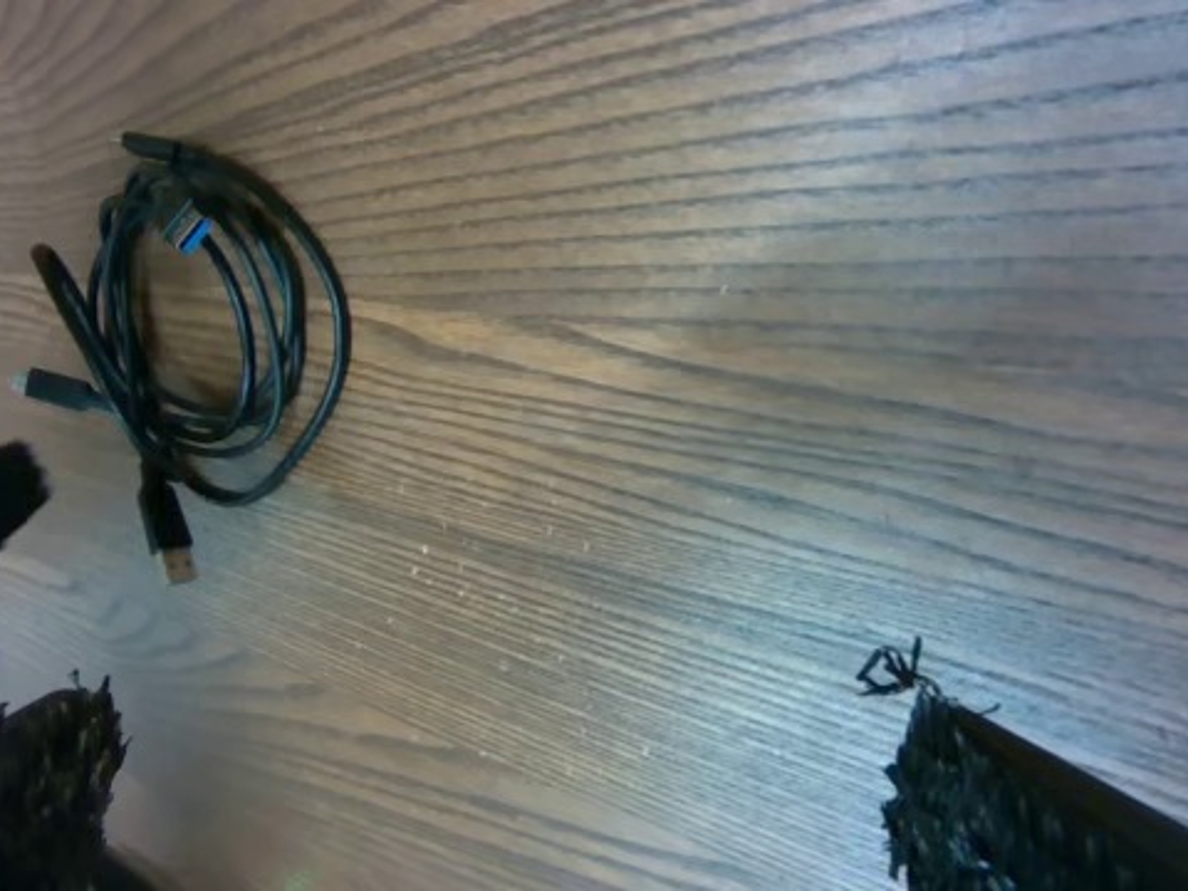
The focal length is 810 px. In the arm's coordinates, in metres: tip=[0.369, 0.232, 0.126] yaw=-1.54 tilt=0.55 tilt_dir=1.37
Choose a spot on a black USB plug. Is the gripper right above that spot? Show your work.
Black USB plug: pixel (167, 530)
Going straight down, the gripper lands at: (784, 442)
Offset right in the image: about -0.208 m
Offset up in the image: about -0.060 m
Image right, in the arm's axes = (cos(yaw), sin(yaw)) = (cos(-1.54), sin(-1.54)) = (0.031, -1.000)
Image up, in the arm's axes = (-sin(yaw), cos(yaw)) = (1.000, 0.031)
Move = offset right * image right + offset up * image up = -0.208 * (0.031, -1.000) + (-0.060) * (1.000, 0.031) = (-0.066, 0.206) m
New position = tip + move = (0.369, 0.232) + (-0.066, 0.206) = (0.303, 0.438) m
Distance to move = sqrt((-0.066)^2 + 0.206^2) = 0.216 m
Lined up (within 0.02 m)? 0.216 >= 0.02, so no
